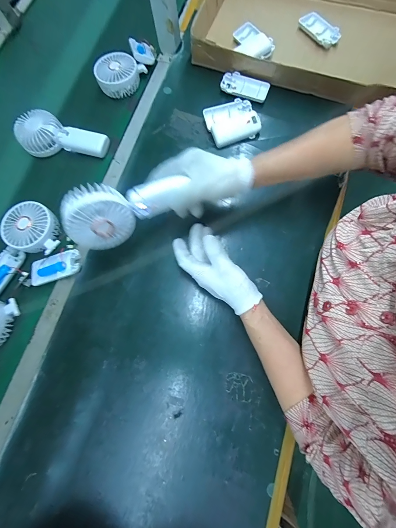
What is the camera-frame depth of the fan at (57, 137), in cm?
49.4
